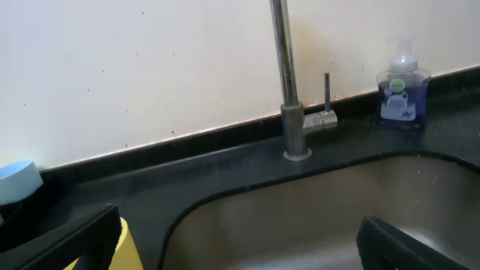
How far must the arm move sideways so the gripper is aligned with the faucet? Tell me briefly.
Something like 90 millimetres right.
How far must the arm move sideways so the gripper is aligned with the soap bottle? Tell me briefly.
Something like 256 millimetres right.
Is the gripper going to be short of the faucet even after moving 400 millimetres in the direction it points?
No
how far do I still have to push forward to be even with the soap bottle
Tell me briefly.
It's 315 millimetres.
